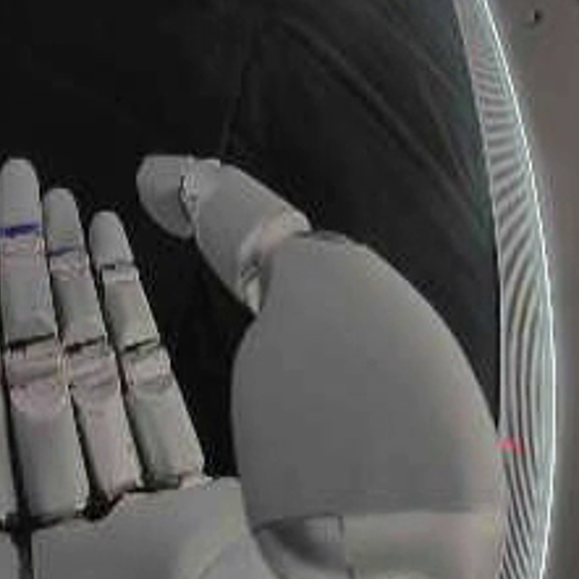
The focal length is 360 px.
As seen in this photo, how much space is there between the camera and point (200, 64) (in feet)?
2.128

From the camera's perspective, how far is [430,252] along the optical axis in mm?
1144

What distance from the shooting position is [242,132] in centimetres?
69.5

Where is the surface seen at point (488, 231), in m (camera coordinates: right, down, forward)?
(0.956, -0.209, 1.570)

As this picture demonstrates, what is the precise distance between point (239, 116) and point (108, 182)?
0.314 metres

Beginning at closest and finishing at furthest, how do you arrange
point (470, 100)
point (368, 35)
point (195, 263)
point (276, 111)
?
point (195, 263) < point (276, 111) < point (368, 35) < point (470, 100)

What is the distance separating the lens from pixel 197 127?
2.037ft

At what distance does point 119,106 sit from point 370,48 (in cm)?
96.8

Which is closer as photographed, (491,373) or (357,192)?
(357,192)

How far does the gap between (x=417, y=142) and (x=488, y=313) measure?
0.645 metres

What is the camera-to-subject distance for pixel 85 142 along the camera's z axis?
1.553 feet

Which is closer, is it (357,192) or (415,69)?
(357,192)

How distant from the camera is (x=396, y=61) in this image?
1.273 m

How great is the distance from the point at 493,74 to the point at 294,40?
5.276 feet

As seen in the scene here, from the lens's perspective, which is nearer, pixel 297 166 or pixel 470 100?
pixel 297 166

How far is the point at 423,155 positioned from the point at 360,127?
37.7cm

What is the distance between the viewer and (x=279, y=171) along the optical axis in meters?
0.746

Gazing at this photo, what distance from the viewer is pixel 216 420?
1.846 ft

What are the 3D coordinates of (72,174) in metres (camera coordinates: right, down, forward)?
(-0.325, -0.143, 0.454)

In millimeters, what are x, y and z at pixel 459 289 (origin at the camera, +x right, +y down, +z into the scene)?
(631, 2, 1251)

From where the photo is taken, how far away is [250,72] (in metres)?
0.739

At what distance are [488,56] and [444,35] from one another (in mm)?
332

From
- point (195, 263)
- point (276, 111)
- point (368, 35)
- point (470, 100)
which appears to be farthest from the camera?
point (470, 100)
